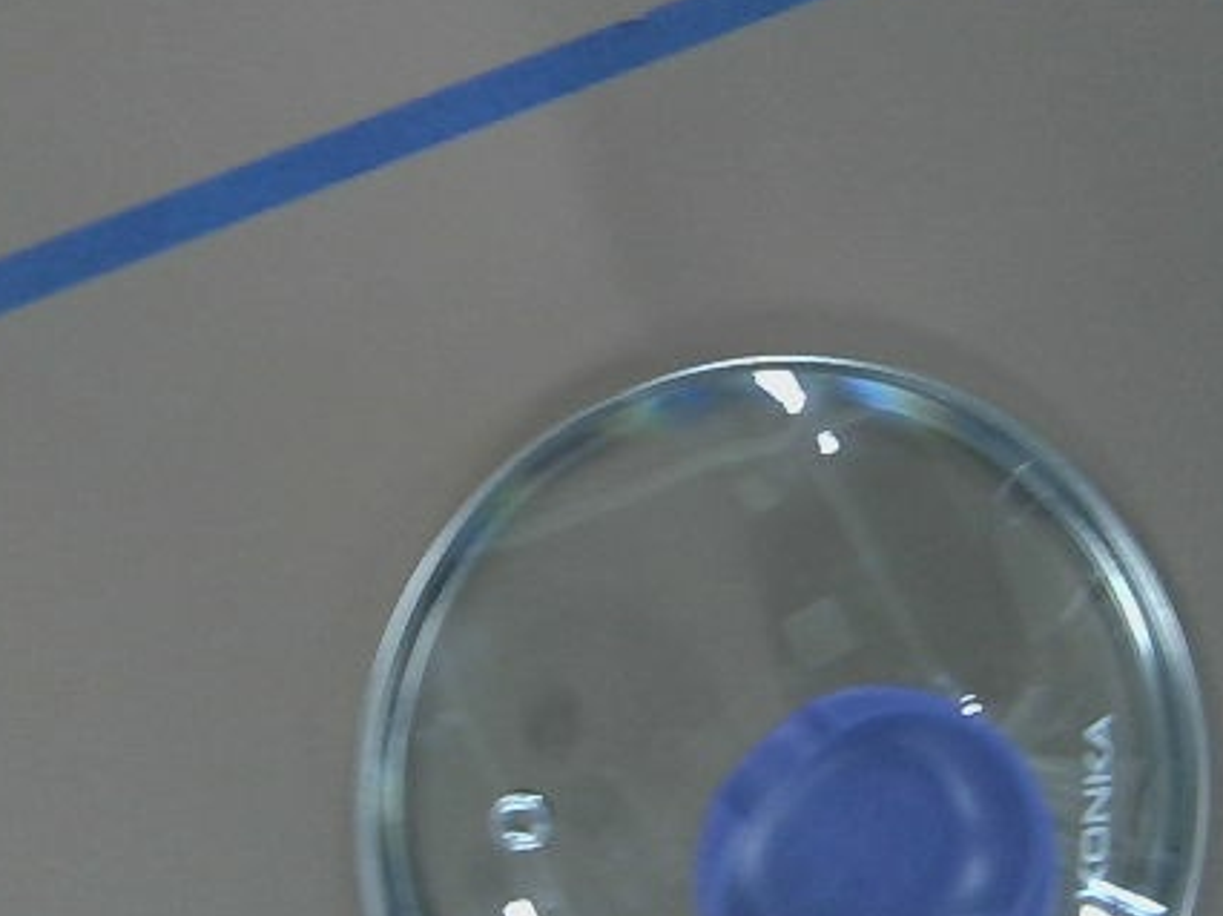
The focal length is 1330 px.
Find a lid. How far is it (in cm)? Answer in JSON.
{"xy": [788, 733], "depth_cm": 22.1}
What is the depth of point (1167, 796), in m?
0.282
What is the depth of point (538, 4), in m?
0.269
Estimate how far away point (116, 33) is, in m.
0.257
